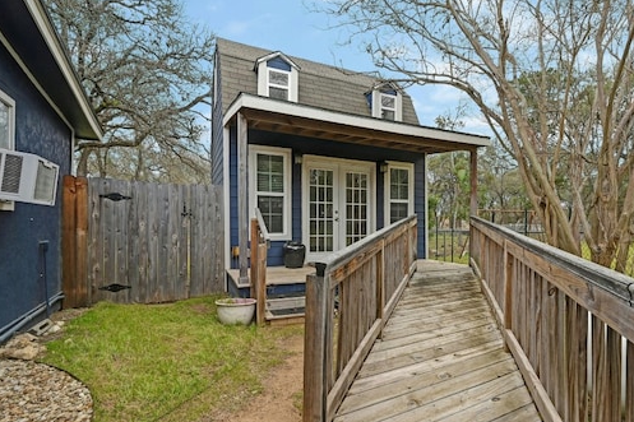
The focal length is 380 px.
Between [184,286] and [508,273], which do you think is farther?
[184,286]

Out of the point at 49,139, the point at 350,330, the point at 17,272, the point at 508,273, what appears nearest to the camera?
the point at 350,330

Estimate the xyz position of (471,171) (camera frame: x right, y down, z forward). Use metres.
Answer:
(3.02, -0.77, 7.22)

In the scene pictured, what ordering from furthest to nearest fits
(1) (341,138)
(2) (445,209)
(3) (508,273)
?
(2) (445,209), (1) (341,138), (3) (508,273)

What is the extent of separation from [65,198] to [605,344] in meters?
6.30

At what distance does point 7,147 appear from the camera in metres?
3.91

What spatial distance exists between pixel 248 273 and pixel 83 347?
2.12 m

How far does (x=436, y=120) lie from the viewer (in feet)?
51.3

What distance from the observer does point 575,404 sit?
169 centimetres

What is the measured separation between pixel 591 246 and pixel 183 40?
36.5 ft

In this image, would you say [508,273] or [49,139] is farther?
[49,139]

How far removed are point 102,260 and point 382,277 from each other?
4.35m

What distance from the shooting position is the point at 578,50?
5.03m

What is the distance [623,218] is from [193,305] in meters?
5.79

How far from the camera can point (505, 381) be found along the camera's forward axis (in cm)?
256

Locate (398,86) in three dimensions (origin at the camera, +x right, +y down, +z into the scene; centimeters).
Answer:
(146, -220, 670)

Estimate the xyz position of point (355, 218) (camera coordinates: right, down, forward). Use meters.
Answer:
(0.81, 0.16, 7.82)

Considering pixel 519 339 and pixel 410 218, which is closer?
pixel 519 339

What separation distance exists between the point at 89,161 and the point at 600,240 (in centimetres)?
1658

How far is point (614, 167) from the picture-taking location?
4231 millimetres

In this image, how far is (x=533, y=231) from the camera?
1063cm

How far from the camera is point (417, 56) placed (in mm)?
5984

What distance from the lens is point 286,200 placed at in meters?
7.11
